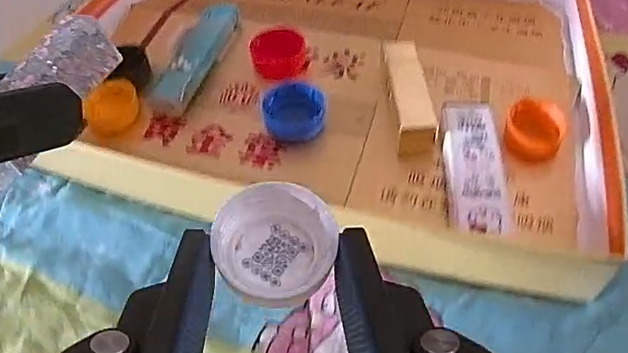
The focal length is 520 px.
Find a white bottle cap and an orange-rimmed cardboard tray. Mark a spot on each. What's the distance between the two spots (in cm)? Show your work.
White bottle cap: pixel (276, 253), depth ≈ 11.9 cm
Orange-rimmed cardboard tray: pixel (596, 83), depth ≈ 22.1 cm
Offset in the image plane ≈ 16.5 cm
Depth offset = 22.1 - 11.9 = 10.2 cm
Total distance = √(offset in the image plane² + depth offset²) = √(16.5² + 10.2²) = 19.4 cm
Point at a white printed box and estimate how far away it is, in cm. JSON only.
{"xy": [475, 168], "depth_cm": 20.7}
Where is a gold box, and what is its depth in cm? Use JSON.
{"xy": [410, 97], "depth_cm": 23.5}
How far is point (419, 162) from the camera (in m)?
0.23
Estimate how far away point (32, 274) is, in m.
0.20
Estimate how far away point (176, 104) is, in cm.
26.1
